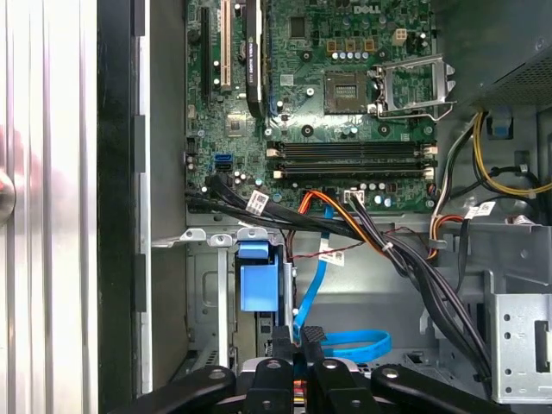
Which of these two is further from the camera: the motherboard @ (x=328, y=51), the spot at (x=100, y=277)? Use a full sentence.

In terms of distance to the camera, between the motherboard @ (x=328, y=51) and the spot at (x=100, y=277) the larger belongs to the motherboard @ (x=328, y=51).

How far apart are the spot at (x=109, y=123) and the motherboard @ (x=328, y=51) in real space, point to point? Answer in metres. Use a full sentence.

The spot at (x=109, y=123) and the motherboard @ (x=328, y=51) sit about 0.235 metres from each other.

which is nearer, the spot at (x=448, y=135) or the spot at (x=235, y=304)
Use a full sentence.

Out of the spot at (x=448, y=135) and the spot at (x=235, y=304), closest to the camera is the spot at (x=235, y=304).

